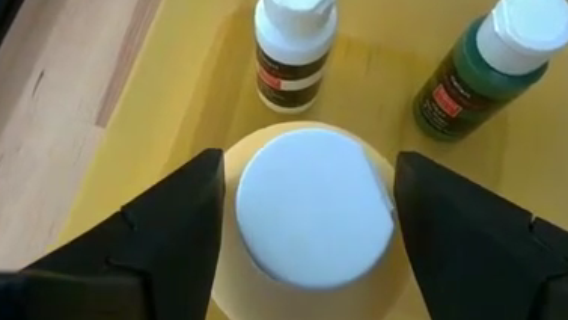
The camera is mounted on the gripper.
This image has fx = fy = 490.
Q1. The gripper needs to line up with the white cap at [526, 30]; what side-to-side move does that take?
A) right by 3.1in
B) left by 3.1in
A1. A) right by 3.1in

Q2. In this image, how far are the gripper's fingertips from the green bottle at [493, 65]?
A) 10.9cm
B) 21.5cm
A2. A) 10.9cm

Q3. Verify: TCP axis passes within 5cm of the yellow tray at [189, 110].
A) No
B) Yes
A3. A) No

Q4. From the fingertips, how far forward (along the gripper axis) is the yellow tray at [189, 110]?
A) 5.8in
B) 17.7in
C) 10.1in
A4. A) 5.8in

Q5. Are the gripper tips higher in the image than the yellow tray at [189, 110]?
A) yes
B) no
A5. B) no

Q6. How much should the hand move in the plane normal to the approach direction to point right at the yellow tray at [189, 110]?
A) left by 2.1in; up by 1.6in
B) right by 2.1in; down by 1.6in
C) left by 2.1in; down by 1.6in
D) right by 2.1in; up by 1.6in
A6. C) left by 2.1in; down by 1.6in

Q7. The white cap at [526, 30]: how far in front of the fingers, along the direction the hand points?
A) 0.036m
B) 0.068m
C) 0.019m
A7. B) 0.068m

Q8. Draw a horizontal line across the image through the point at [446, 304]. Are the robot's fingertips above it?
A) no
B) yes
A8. B) yes

